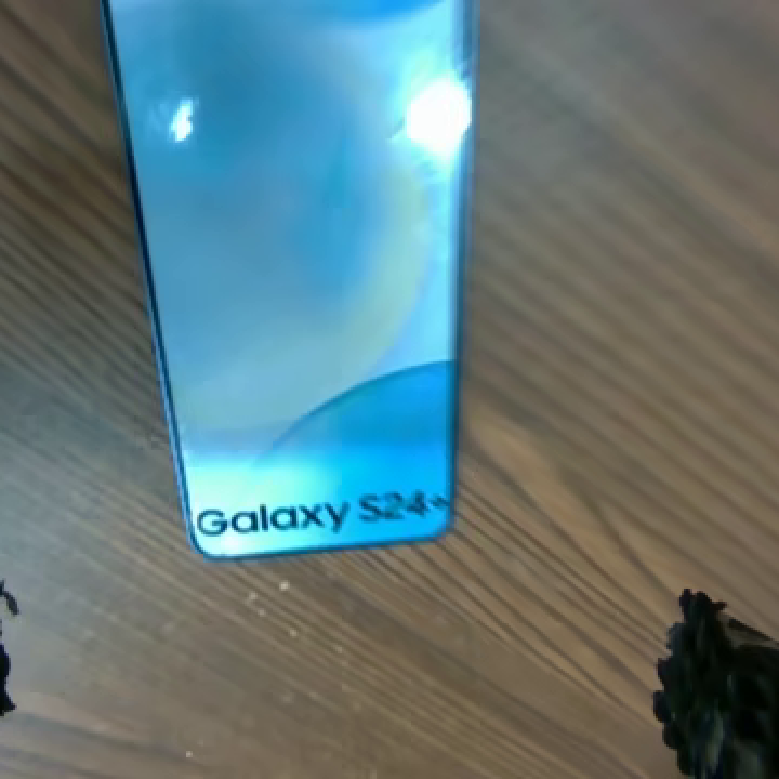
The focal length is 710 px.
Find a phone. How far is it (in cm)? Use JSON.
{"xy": [295, 98], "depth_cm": 15.0}
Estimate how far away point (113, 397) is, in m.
0.184
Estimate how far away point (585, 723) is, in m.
0.261
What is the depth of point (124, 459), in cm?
19.3
